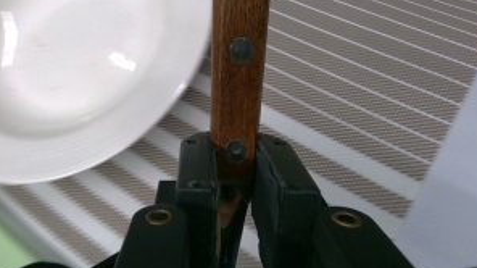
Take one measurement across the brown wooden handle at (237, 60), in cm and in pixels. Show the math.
True size ≈ 1.1 cm
Opposite edges: (212, 59), (262, 62)
Apparent size = √((262 - 212)² + (62 - 59)²) = 50 px
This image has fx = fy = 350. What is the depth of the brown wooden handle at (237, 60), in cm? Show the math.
Depth = focal length × true size / apparent size = 350 × 1.1 / 50 = 7.7 cm
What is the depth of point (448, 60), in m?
0.205
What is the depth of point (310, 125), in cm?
20.7
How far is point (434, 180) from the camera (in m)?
0.183
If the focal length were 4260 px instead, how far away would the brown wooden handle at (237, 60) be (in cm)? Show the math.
Depth = focal length × true size / apparent size = 4260 × 1.1 / 50 = 93.7 cm
